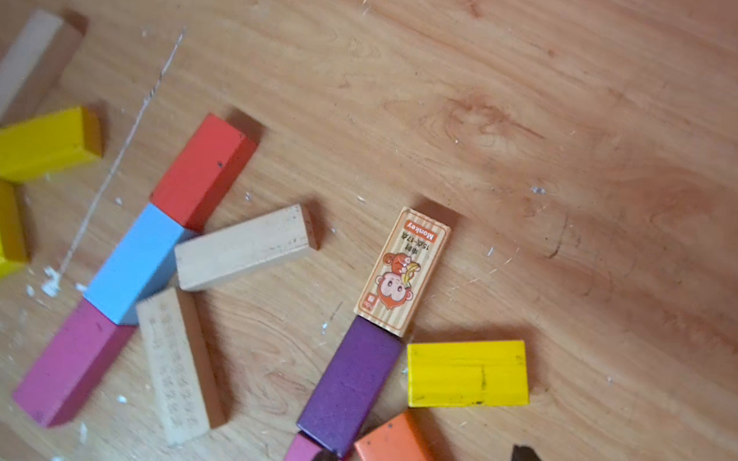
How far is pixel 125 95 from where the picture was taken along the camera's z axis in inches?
11.65

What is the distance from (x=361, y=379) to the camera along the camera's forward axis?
0.661 feet

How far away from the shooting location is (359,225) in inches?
9.29

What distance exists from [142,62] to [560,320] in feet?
1.03

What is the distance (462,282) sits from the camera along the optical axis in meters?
0.21

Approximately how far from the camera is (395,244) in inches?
8.42

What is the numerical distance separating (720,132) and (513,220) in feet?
0.42

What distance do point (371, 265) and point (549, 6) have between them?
0.623 ft

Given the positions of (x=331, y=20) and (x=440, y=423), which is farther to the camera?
(x=331, y=20)

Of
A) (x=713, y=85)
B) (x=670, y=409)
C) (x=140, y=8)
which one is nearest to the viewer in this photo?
(x=670, y=409)

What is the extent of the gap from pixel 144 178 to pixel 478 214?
0.21 meters

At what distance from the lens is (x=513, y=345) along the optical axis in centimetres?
18.7

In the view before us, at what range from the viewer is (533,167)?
219mm

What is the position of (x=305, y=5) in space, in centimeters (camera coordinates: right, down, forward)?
(-4.0, -14.2, 28.1)

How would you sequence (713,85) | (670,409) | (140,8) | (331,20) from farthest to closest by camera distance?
(140,8)
(331,20)
(713,85)
(670,409)

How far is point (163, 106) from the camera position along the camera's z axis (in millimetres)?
287

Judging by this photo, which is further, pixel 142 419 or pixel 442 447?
pixel 142 419

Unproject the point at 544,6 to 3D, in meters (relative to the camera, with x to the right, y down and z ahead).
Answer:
(0.113, -0.133, 0.242)

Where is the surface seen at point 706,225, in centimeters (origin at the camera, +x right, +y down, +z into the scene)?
(18.4, -0.3, 18.9)

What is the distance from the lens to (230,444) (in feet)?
0.73

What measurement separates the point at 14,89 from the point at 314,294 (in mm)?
238

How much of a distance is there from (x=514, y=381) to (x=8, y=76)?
36.5 cm
